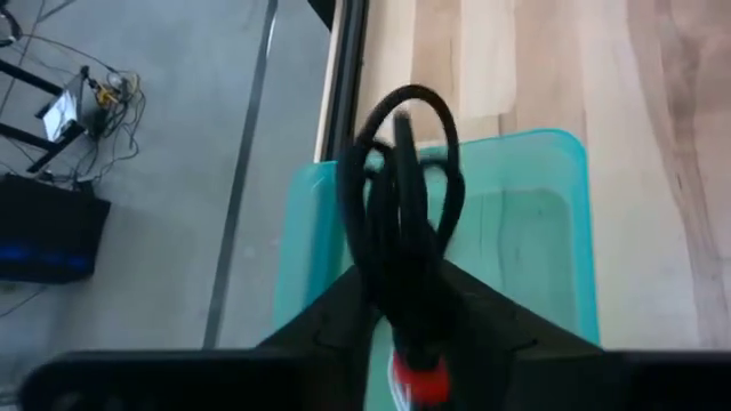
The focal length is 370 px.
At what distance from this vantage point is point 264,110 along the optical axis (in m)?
1.738

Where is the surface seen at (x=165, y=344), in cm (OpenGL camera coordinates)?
(-90.8, -60.3, -163.4)

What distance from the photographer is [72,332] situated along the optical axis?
198.3 centimetres

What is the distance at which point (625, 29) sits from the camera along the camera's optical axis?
245mm

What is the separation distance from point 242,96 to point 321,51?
1.577 feet

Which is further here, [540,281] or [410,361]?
[540,281]

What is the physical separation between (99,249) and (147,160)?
1.886ft

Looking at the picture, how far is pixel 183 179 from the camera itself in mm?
1898

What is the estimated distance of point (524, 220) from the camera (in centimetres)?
23.9

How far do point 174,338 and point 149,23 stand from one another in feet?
7.169

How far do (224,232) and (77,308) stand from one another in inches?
44.67

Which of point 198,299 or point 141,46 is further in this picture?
point 141,46

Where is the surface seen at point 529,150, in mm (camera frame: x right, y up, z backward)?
(91, 33, -208)

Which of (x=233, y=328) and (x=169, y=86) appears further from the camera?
(x=169, y=86)

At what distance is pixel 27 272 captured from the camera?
188.6cm

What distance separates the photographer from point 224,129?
72.75 inches

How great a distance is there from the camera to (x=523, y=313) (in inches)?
2.76
